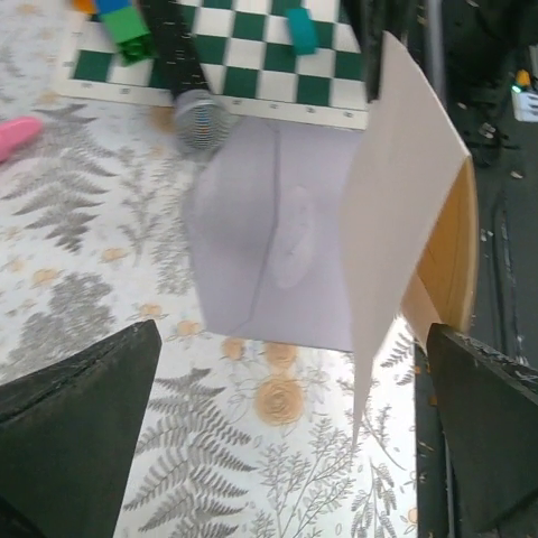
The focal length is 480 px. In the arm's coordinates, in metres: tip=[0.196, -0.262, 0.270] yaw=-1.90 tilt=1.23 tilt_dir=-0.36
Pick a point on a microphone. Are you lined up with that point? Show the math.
Microphone: pixel (203, 117)
Spot straight below the gripper: (269, 408)
Offset right in the image ~ -0.065 m
Offset up in the image ~ 0.240 m
Image right, in the arm's axes = (cos(yaw), sin(yaw)) = (cos(-1.90), sin(-1.90)) = (-0.323, -0.946)
Image up, in the arm's axes = (-sin(yaw), cos(yaw)) = (0.946, -0.323)
Move = offset right * image right + offset up * image up = -0.065 * (-0.323, -0.946) + 0.240 * (0.946, -0.323) = (0.248, -0.016) m
Goal = tip + move = (0.196, -0.262) + (0.248, -0.016) = (0.444, -0.278) m
Length of the move = sqrt(0.248**2 + (-0.016)**2) = 0.249 m
Lined up (within 0.02 m)? 0.249 >= 0.02, so no
